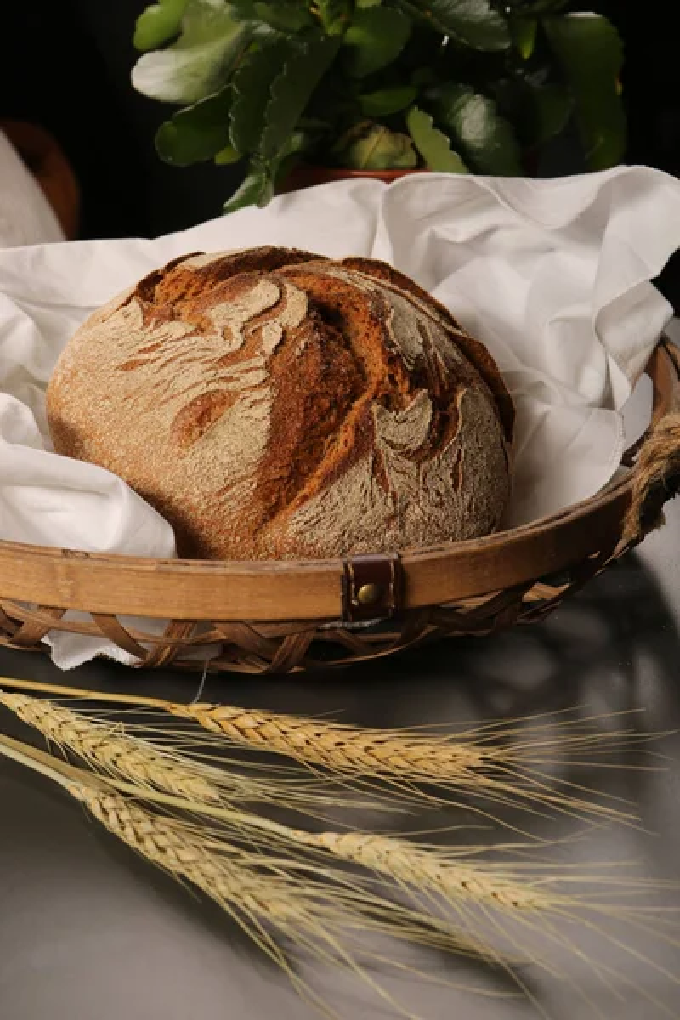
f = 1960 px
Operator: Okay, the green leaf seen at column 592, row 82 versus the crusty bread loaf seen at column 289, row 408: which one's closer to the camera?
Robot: crusty bread loaf
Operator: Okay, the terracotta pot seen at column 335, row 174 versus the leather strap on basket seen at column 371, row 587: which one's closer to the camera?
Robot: leather strap on basket
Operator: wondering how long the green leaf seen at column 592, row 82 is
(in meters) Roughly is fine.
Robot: 0.09
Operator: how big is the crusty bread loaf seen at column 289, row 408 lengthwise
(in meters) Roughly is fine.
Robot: 0.21
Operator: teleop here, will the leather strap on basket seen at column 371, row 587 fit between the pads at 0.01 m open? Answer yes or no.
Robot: No
